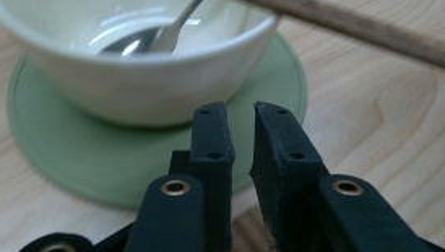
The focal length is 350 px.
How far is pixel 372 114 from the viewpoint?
195 mm

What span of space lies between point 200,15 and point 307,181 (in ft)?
0.506

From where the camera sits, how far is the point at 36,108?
0.565 feet

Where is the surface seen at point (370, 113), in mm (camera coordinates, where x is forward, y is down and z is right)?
(195, -7, 80)

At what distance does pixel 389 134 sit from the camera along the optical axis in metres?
0.187

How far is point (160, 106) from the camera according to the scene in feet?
0.431

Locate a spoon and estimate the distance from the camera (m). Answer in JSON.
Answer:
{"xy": [185, 12], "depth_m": 0.171}

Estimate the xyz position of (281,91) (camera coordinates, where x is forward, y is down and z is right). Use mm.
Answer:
(193, -19, 32)

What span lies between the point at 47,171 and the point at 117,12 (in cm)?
9.6

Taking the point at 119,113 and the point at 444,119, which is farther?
the point at 444,119

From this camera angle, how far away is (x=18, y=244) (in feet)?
0.448

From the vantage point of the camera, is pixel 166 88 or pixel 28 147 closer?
pixel 166 88

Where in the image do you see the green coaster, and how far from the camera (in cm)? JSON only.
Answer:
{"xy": [104, 155], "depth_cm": 16.0}

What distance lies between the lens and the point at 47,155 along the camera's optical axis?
0.157 meters

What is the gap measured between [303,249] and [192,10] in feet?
0.421

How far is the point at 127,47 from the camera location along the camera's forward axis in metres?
0.176

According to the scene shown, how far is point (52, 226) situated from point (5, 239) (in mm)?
18

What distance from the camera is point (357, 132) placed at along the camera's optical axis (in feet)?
0.612

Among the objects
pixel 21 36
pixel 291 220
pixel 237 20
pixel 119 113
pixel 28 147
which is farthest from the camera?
pixel 237 20
